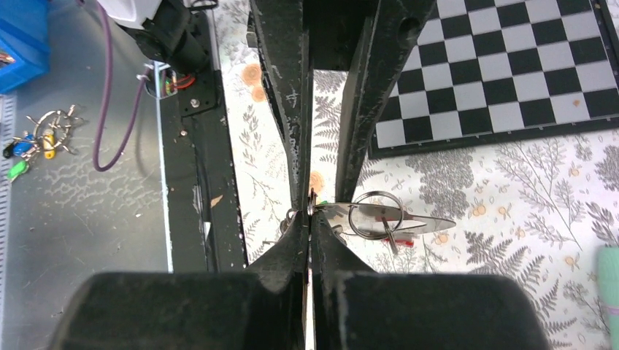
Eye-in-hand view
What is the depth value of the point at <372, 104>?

12.2 cm

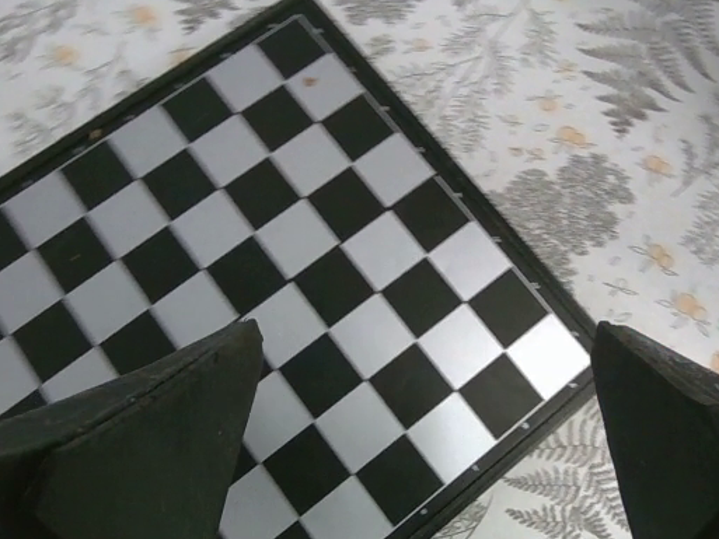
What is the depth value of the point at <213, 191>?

37.2 cm

